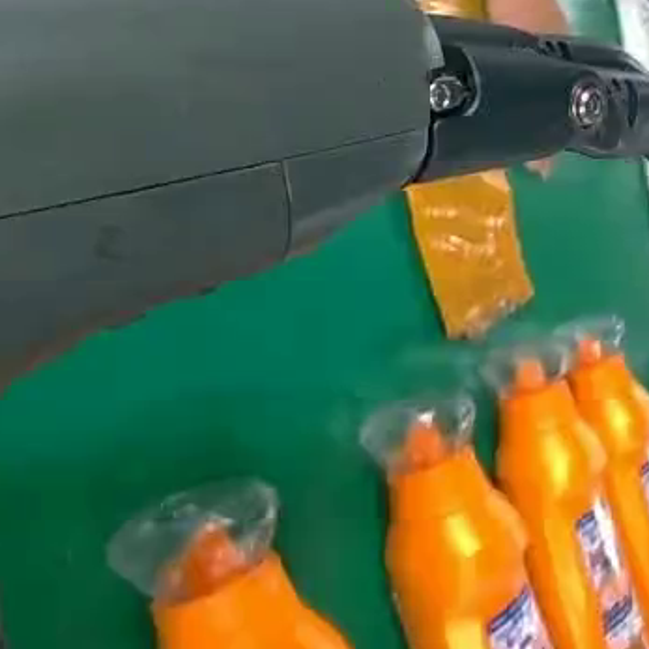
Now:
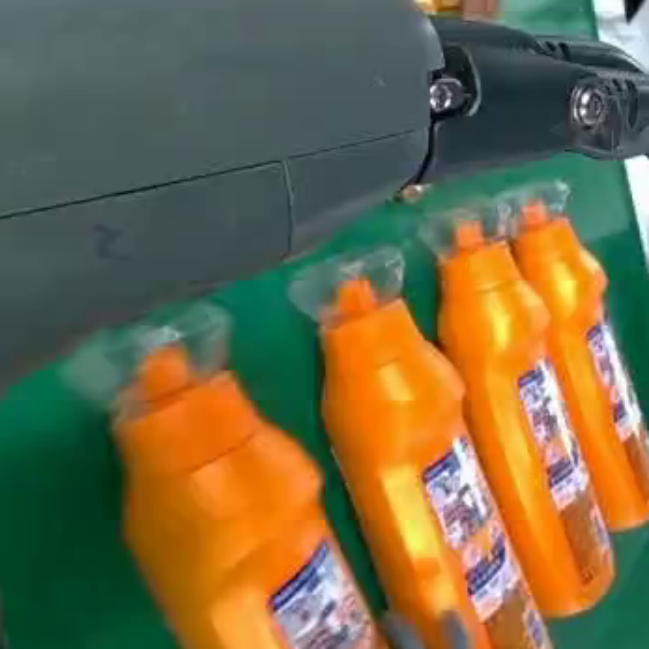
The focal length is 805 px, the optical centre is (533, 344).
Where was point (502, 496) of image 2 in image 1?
[560, 645]
